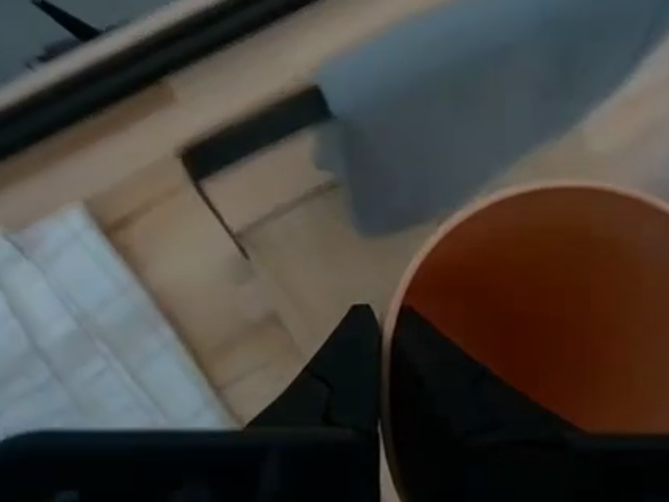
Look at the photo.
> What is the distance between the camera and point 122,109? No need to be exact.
approx. 312 mm
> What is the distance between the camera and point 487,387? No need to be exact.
approx. 70 mm
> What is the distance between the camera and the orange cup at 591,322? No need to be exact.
approx. 130 mm
